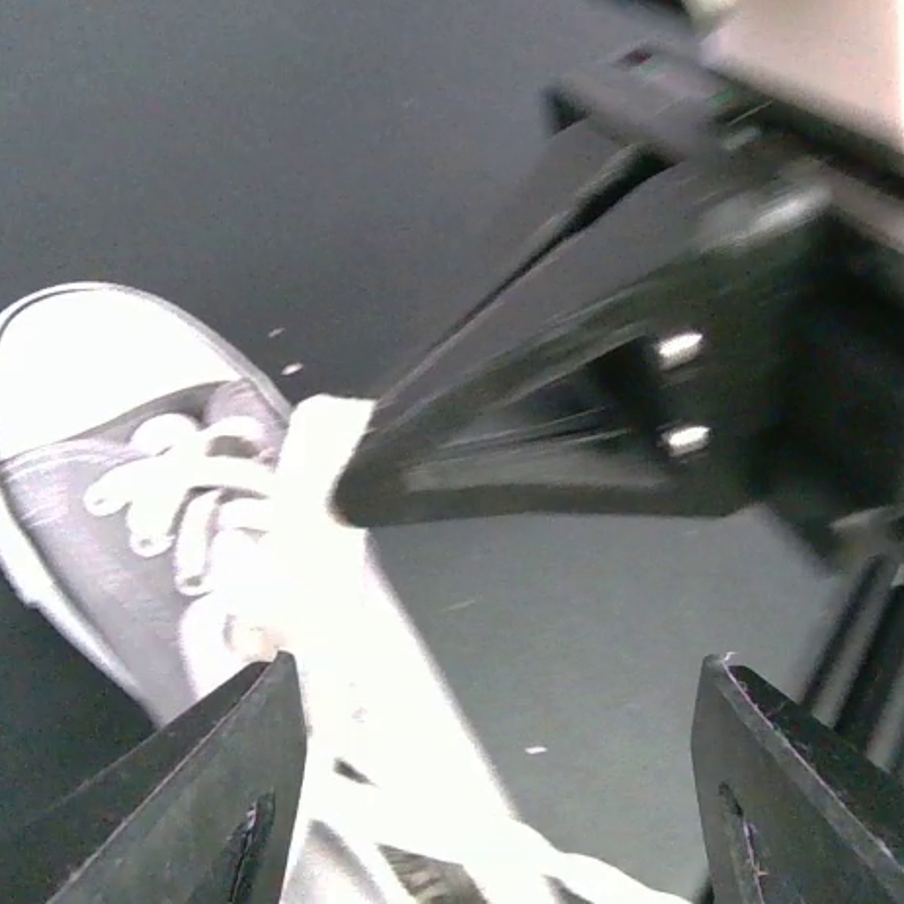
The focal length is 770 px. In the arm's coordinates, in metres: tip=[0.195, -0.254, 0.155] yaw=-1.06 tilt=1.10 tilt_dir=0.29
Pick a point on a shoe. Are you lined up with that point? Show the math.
Shoe: at (151, 485)
Spot straight below the gripper: (338, 814)
Offset right in the picture ≈ -0.057 m
Offset up in the picture ≈ 0.071 m
Picture right, in the arm's axes = (cos(yaw), sin(yaw)) = (cos(-1.06), sin(-1.06)) = (0.489, -0.872)
Picture up, in the arm's axes = (-sin(yaw), cos(yaw)) = (0.872, 0.489)
Move = offset right × picture right + offset up × picture up = -0.057 × (0.489, -0.872) + 0.071 × (0.872, 0.489) = (0.034, 0.084) m
Target = tip + move = (0.195, -0.254) + (0.034, 0.084) = (0.229, -0.170) m
Distance to move = √(0.034² + 0.084²) = 0.091 m
Lined up (within 0.02 m)? 0.091 ≥ 0.02, so no
